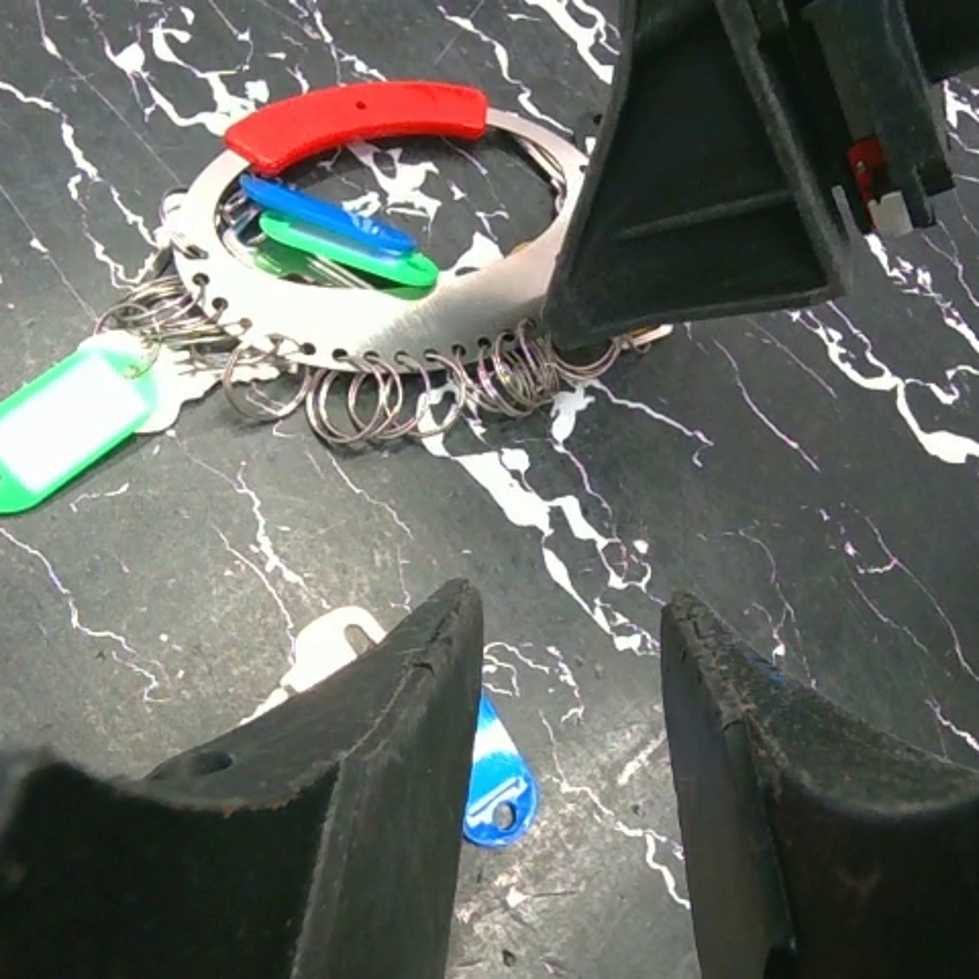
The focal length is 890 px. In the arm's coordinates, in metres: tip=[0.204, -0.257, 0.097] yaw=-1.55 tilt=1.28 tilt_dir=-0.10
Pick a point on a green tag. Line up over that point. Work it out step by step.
Green tag: pixel (60, 423)
Spot straight below the gripper: (449, 684)
Offset right in the picture ≈ -0.097 m
Offset up in the picture ≈ 0.052 m
Picture right, in the arm's axes = (cos(yaw), sin(yaw)) = (cos(-1.55), sin(-1.55)) = (0.021, -1.000)
Picture up, in the arm's axes = (-sin(yaw), cos(yaw)) = (1.000, 0.021)
Move = offset right × picture right + offset up × picture up = -0.097 × (0.021, -1.000) + 0.052 × (1.000, 0.021) = (0.050, 0.098) m
Target = tip + move = (0.204, -0.257) + (0.050, 0.098) = (0.254, -0.159) m
Length of the move = √(0.050² + 0.098²) = 0.110 m
Lined up before moving (within 0.02 m)? 0.110 ≥ 0.02, so no
